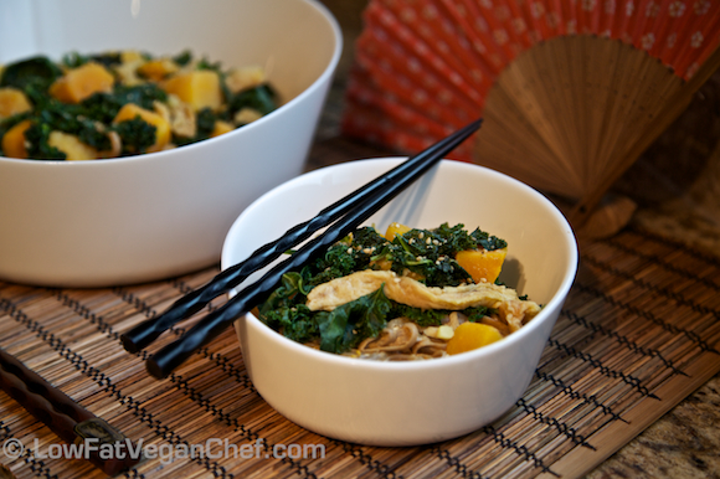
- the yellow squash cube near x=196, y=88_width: 24 millimeters
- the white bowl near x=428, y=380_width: 146 millimeters
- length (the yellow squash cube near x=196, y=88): 36 millimeters
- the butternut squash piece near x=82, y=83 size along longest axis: 39 millimeters
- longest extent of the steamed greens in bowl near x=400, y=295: 123 millimeters
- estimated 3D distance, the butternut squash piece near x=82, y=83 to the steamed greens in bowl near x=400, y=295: 277 millimeters
